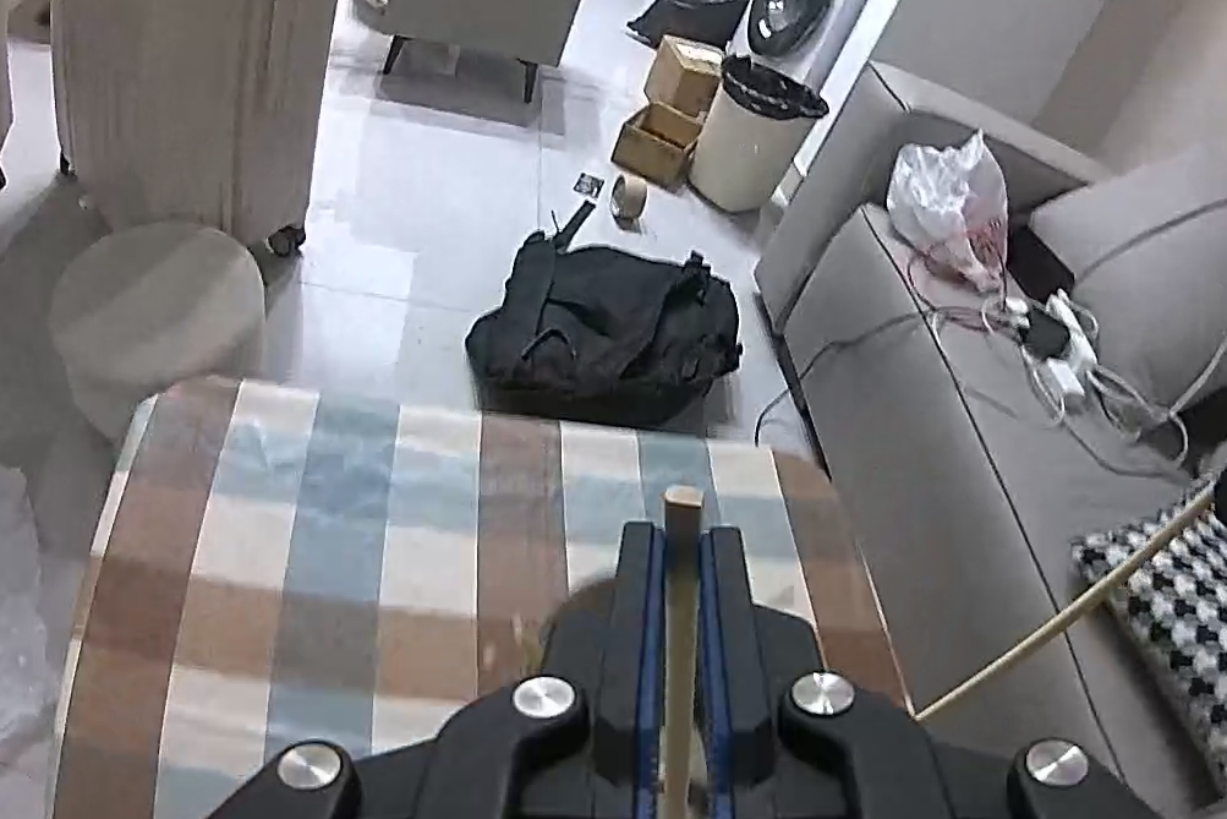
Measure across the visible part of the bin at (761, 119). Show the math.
True size ~ 20.2 cm
Edge pixels: (708, 116), (790, 162)
Size in pixels = sqrt((790 - 708)**2 + (162 - 116)**2) = 94 px
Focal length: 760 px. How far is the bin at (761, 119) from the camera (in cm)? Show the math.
Depth = focal length * true size / size in pixels = 760 * 20.2 / 94 = 163.3 cm
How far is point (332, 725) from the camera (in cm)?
36.9
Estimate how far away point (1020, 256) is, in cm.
114.1
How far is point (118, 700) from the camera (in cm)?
31.3
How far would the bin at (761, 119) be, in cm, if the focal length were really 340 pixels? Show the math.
Depth = focal length * true size / size in pixels = 340 * 20.2 / 94 = 73.1 cm
